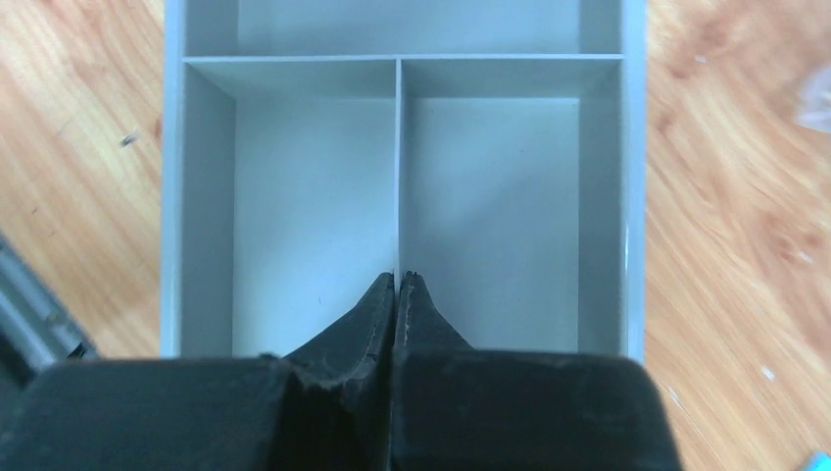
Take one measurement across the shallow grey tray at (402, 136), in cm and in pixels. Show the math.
Real size ≈ 15.0 cm
Edge pixels: (163, 176), (643, 179)
Apparent size = √((643 - 163)² + (179 - 176)²) = 480 px
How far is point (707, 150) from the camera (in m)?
0.17
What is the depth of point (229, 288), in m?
0.16
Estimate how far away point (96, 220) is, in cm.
18.2
